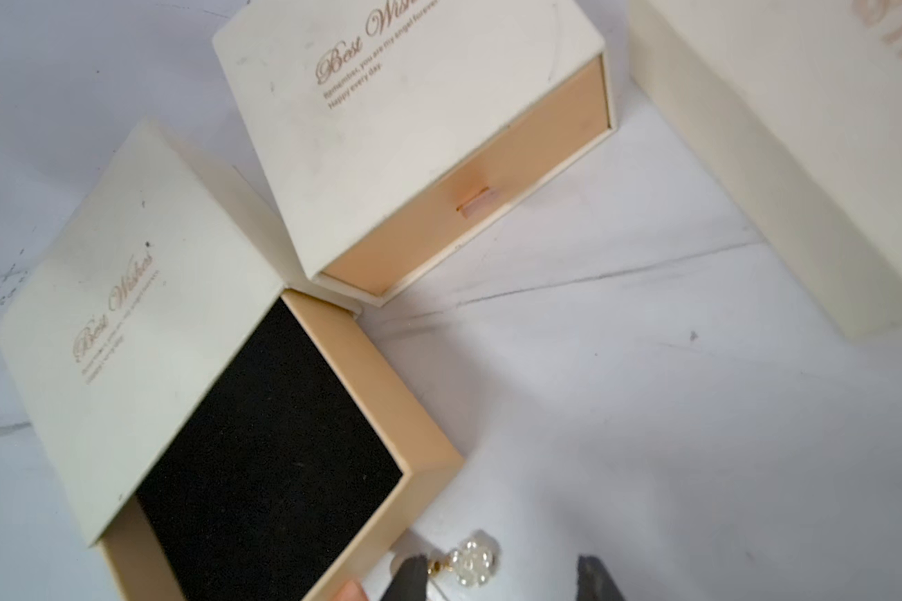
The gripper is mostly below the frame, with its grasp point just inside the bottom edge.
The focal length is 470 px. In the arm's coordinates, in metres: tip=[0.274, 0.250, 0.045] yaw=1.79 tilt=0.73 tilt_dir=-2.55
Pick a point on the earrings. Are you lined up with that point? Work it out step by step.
Earrings: at (472, 562)
Where the gripper would land if lowered straight down: (540, 553)
Gap right in the picture ≈ -0.019 m
Gap up in the picture ≈ -0.004 m
Picture right, in the arm's axes = (cos(yaw), sin(yaw)) = (cos(1.79), sin(1.79)) = (-0.217, 0.976)
Picture up, in the arm's axes = (-sin(yaw), cos(yaw)) = (-0.976, -0.217)
Move = gap right · picture right + gap up · picture up = -0.019 · (-0.217, 0.976) + (-0.004) · (-0.976, -0.217) = (0.008, -0.018) m
Target = tip + move = (0.274, 0.250) + (0.008, -0.018) = (0.282, 0.232) m
Length of the move = √(0.008² + (-0.018)²) = 0.01970 m
Lined up (within 0.02 m)? 0.01970 < 0.02, so yes
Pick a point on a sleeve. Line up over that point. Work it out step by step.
Sleeve: at (135, 330)
Where the gripper would land if lowered straight down: (540, 553)
Gap right in the picture ≈ -0.115 m
Gap up in the picture ≈ 0.057 m
Picture right, in the arm's axes = (cos(yaw), sin(yaw)) = (cos(1.79), sin(1.79)) = (-0.217, 0.976)
Picture up, in the arm's axes = (-sin(yaw), cos(yaw)) = (-0.976, -0.217)
Move = gap right · picture right + gap up · picture up = -0.115 · (-0.217, 0.976) + 0.057 · (-0.976, -0.217) = (-0.031, -0.125) m
Target = tip + move = (0.274, 0.250) + (-0.031, -0.125) = (0.243, 0.125) m
Length of the move = √((-0.031)² + (-0.125)²) = 0.129 m
Lined up to begin with (within 0.02 m)? 0.129 ≥ 0.02, so no
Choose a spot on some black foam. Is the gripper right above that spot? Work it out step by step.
Black foam: at (265, 465)
Where the gripper would land if lowered straight down: (540, 553)
Gap right in the picture ≈ -0.079 m
Gap up in the picture ≈ 0.021 m
Picture right, in the arm's axes = (cos(yaw), sin(yaw)) = (cos(1.79), sin(1.79)) = (-0.217, 0.976)
Picture up, in the arm's axes = (-sin(yaw), cos(yaw)) = (-0.976, -0.217)
Move = gap right · picture right + gap up · picture up = -0.079 · (-0.217, 0.976) + 0.021 · (-0.976, -0.217) = (-0.003, -0.082) m
Target = tip + move = (0.274, 0.250) + (-0.003, -0.082) = (0.271, 0.168) m
Length of the move = √((-0.003)² + (-0.082)²) = 0.082 m
Lined up (within 0.02 m)? 0.082 ≥ 0.02, so no
